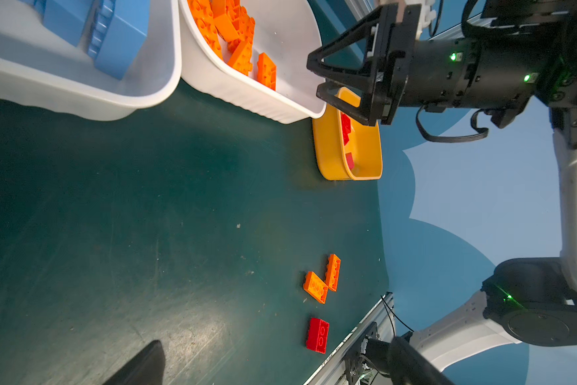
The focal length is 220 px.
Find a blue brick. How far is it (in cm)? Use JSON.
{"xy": [120, 27], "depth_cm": 14.6}
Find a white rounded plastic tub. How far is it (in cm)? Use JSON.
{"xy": [286, 32], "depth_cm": 35.9}
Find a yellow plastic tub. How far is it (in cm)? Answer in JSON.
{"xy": [363, 144], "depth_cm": 58.3}
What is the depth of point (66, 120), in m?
0.166
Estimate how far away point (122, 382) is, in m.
0.068
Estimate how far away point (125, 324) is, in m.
0.187
